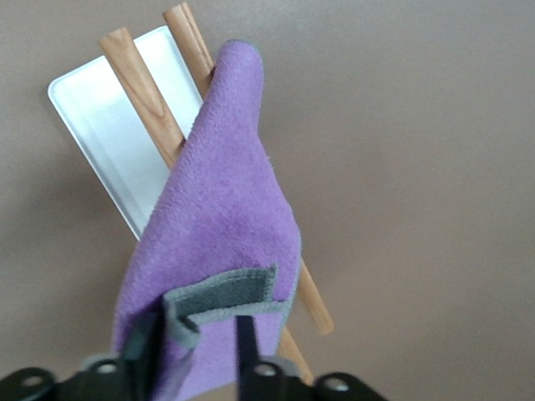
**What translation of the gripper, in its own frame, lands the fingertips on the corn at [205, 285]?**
not visible

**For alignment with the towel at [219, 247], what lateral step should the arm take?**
9 mm to the right

